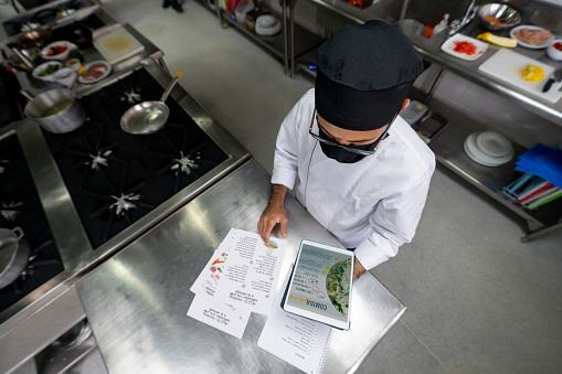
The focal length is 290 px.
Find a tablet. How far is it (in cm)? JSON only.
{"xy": [321, 285], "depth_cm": 75.0}
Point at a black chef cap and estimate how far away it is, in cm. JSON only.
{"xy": [364, 75], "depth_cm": 59.2}
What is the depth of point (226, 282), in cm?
85.8
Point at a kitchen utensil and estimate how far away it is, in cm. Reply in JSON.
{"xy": [148, 114], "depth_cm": 122.7}
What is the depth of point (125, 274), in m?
0.878
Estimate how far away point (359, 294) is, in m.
0.815
